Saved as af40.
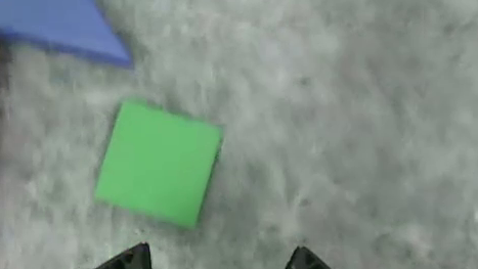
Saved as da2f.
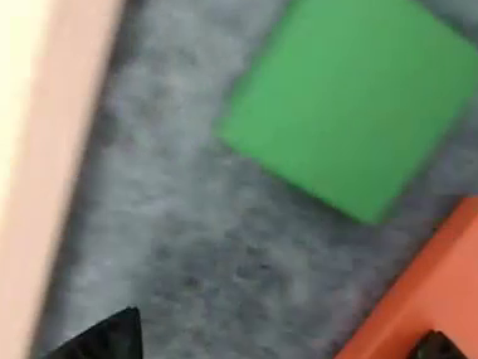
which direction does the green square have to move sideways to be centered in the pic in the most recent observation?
left
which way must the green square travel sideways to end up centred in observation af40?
right
